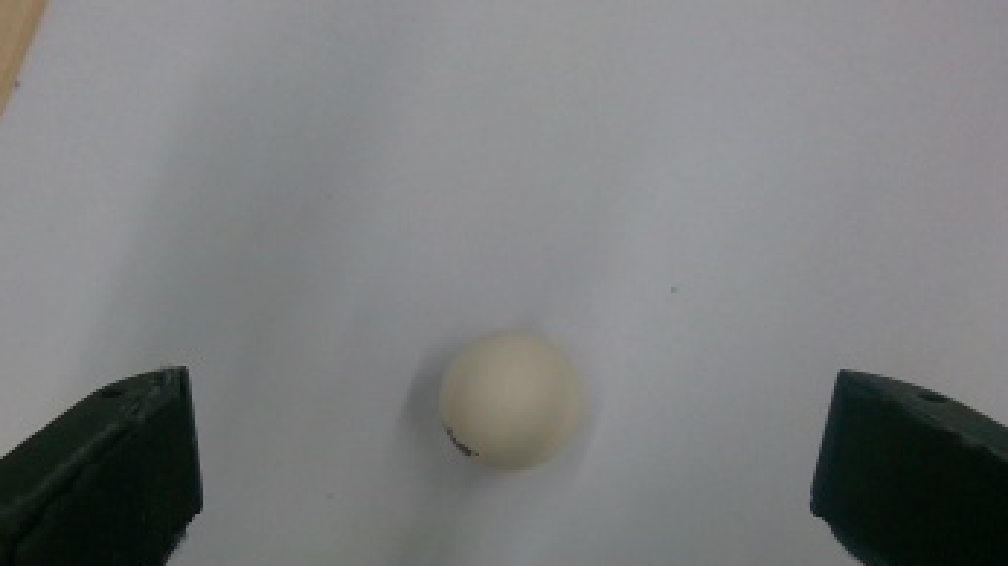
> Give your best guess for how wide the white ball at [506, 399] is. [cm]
Around 3.8 centimeters across.
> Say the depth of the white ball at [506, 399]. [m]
0.168 meters or so.
